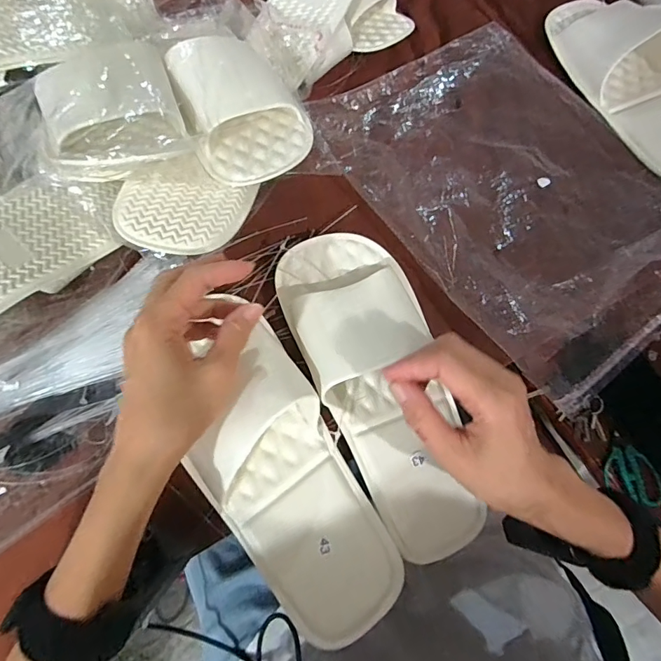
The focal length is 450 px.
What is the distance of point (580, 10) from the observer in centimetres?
50.5

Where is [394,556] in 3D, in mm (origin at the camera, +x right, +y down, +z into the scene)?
(48, 161, 349)

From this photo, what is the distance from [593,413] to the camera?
0.708 metres

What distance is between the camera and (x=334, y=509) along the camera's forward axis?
35.4cm

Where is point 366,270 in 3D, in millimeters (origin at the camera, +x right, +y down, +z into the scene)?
(34, -57, 398)

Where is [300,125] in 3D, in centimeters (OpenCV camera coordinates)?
(-2.8, -19.7, 40.6)

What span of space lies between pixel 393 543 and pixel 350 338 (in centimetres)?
15.6

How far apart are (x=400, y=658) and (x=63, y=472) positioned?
32.2 centimetres

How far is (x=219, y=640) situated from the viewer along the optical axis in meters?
0.522

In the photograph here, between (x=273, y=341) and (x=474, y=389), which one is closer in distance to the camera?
(x=474, y=389)

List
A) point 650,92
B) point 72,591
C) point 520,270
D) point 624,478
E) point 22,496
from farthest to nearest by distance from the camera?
point 624,478 → point 650,92 → point 520,270 → point 22,496 → point 72,591

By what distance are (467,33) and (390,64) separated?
0.105 metres

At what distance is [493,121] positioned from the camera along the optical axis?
1.529 ft

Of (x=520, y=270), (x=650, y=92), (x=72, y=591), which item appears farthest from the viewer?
(x=650, y=92)

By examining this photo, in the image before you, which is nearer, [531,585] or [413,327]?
[413,327]

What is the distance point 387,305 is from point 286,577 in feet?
0.690

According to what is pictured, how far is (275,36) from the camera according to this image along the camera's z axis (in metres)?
0.452

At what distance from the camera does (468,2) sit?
1.749ft

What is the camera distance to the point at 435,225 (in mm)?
414

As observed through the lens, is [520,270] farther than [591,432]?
No

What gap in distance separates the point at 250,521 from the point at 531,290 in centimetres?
30.2

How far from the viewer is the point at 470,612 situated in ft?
1.471

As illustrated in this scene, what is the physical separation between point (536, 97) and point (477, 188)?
14.4cm
